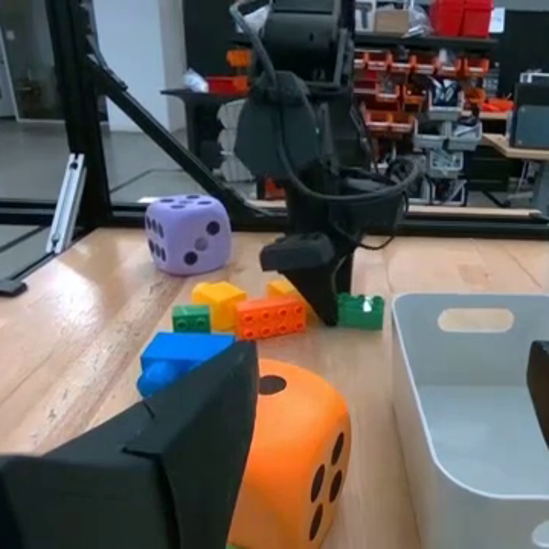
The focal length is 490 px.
### Should I advise someone starting from the yellow block at (217, 295) to search to the left in the image for the green block at (359, 307)?
no

### Would a leftward swipe starting at the green block at (359, 307), as seen by the camera, head toward the yellow block at (217, 295)?
yes

### Would cropping away the left half of this picture keep the part of the white bin at (491, 502) in view?
yes

